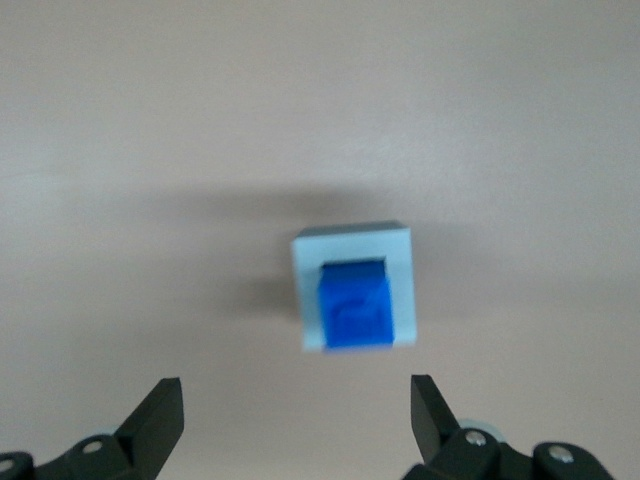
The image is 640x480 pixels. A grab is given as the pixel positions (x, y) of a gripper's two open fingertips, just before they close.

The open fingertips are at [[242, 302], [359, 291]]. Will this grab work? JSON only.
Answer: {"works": false, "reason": "finger_hits_object"}

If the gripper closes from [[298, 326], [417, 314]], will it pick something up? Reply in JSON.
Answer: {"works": true}

